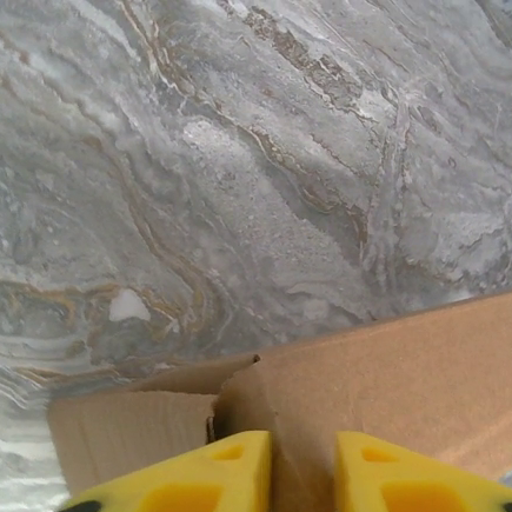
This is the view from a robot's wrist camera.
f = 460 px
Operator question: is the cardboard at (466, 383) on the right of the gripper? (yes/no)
yes
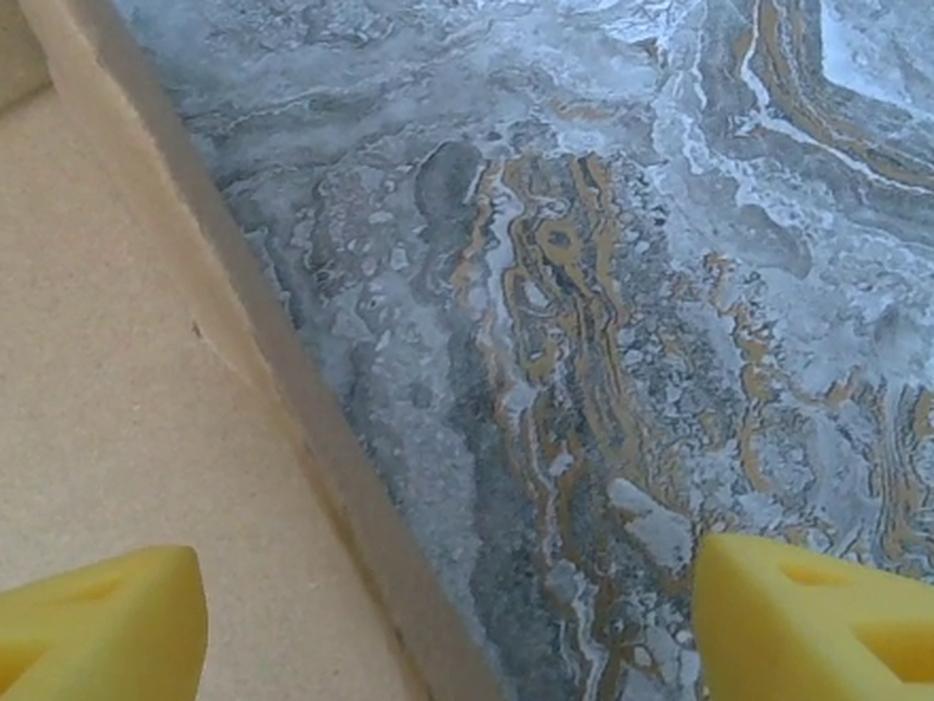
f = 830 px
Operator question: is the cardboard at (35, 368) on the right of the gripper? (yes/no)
no
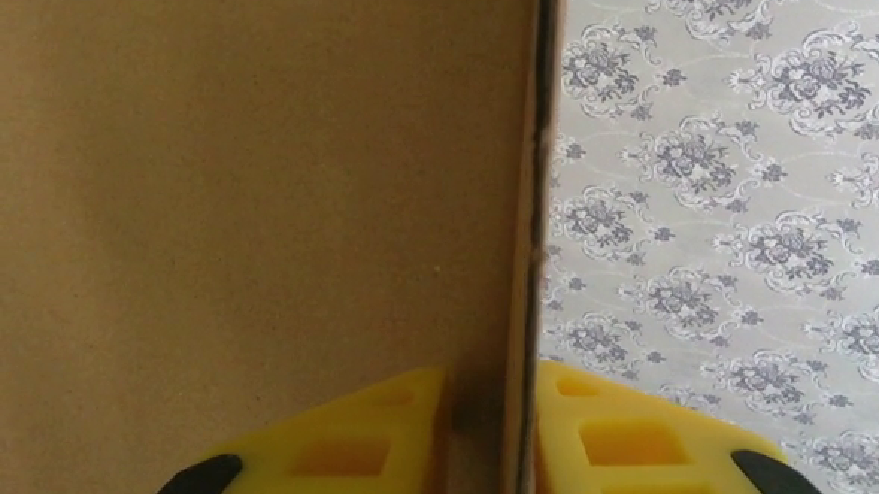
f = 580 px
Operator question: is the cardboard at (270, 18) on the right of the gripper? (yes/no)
no
